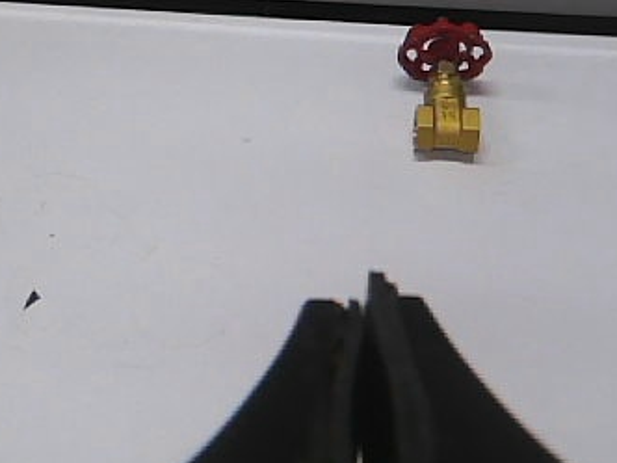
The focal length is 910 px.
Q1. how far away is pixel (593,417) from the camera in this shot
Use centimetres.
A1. Pixel (593,417) is at a depth of 37.5 cm.

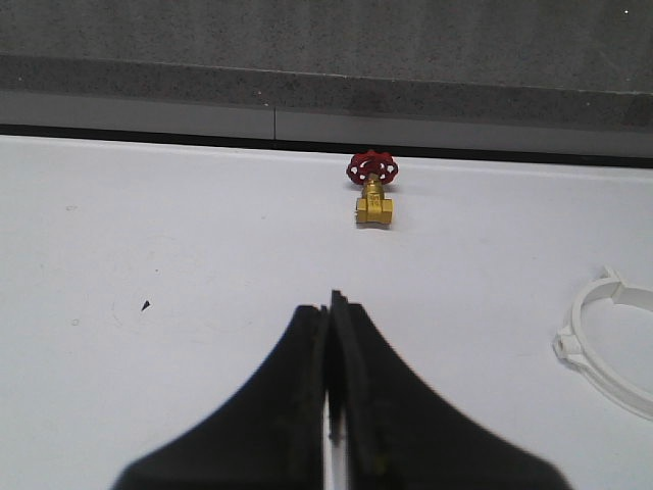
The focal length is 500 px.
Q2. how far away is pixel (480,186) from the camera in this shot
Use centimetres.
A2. Pixel (480,186) is at a depth of 54.0 cm.

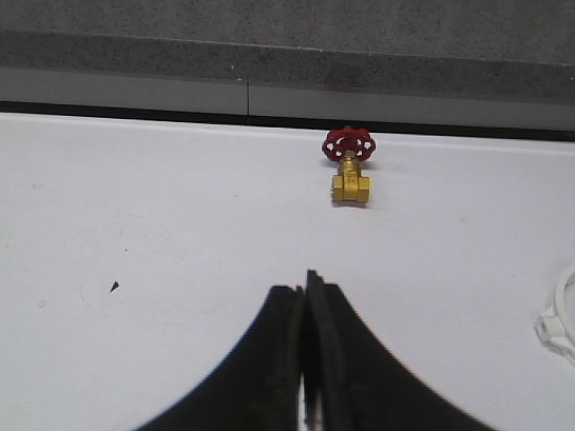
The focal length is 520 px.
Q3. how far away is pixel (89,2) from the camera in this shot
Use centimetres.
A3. Pixel (89,2) is at a depth of 56.3 cm.

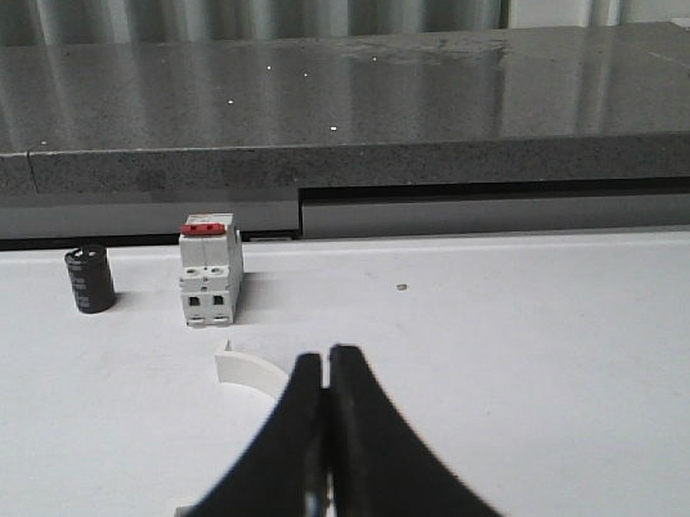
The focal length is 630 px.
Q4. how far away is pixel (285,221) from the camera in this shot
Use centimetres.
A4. Pixel (285,221) is at a depth of 59.0 cm.

